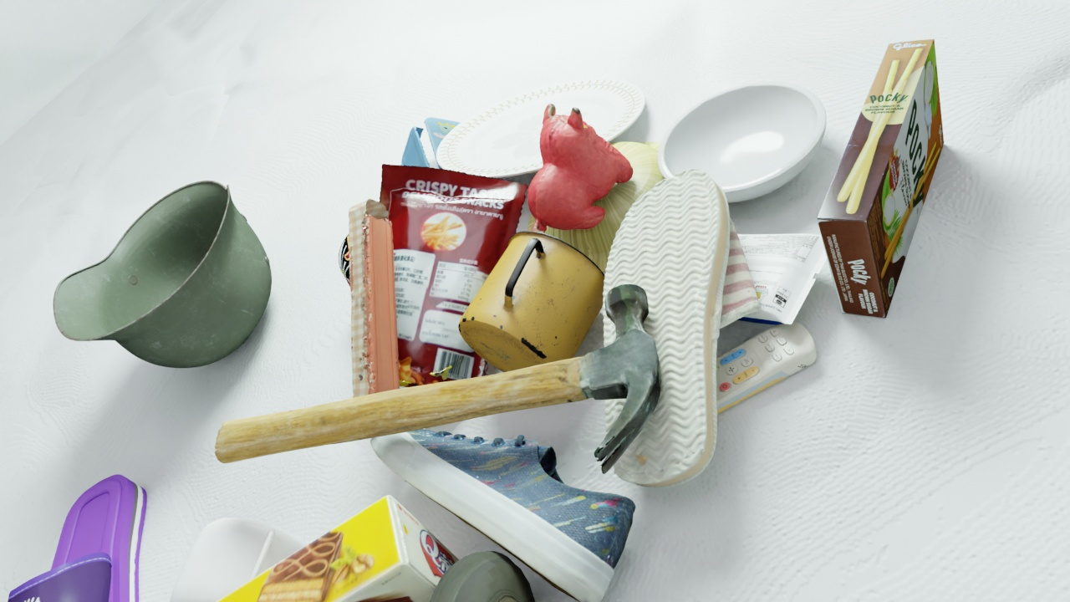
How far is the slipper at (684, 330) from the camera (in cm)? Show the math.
Opposite edges: (674, 175), (650, 485)
Actual size across the view ≈ 23.3 cm
Size in pixels = √((674 − 650)² + (485 − 175)²) = 311 px
Focal length ≈ 770 px
Depth = focal length × actual size / size in pixels = 770 × 23.3 / 311 = 57.7 cm
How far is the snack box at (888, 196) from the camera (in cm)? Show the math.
Opposite edges: (934, 41), (844, 312)
Actual size across the view ≈ 21.1 cm
Size in pixels = √((934 − 844)² + (312 − 41)²) = 286 px
Depth = focal length × actual size / size in pixels = 770 × 21.1 / 286 = 56.8 cm
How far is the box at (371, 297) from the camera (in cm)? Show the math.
Opposite edges: (371, 200), (376, 392)
Actual size across the view ≈ 16.2 cm
Size in pixels = √((376 − 371)² + (392 − 200)²) = 192 px
Depth = focal length × actual size / size in pixels = 770 × 16.2 / 192 = 65.0 cm
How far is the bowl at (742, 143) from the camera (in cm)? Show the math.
Opposite edges: (664, 143), (819, 143)
Actual size across the view ≈ 14.2 cm
Size in pixels = 819 − 664 = 155 px
Depth = focal length × actual size / size in pixels = 770 × 14.2 / 155 = 70.5 cm
